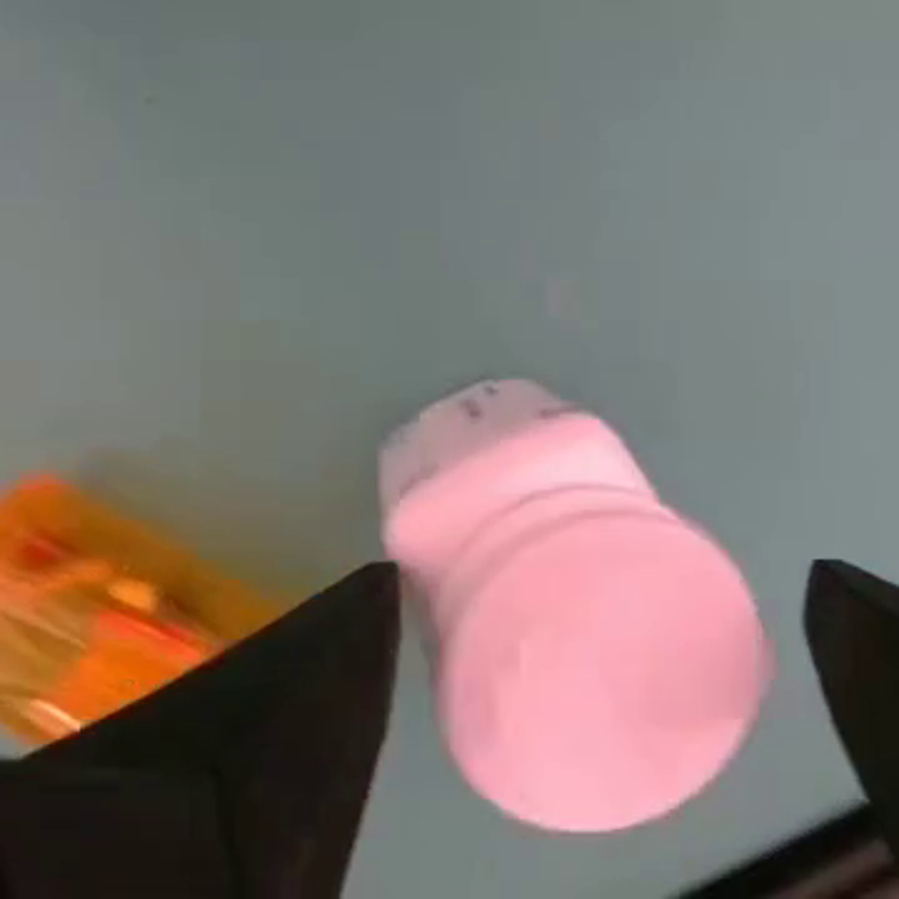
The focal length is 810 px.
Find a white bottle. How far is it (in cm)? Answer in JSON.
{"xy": [570, 613], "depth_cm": 9.3}
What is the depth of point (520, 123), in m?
0.158
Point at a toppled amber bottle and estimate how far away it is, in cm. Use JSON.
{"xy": [58, 600], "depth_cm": 13.0}
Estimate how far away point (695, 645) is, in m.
0.095
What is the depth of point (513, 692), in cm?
9.3
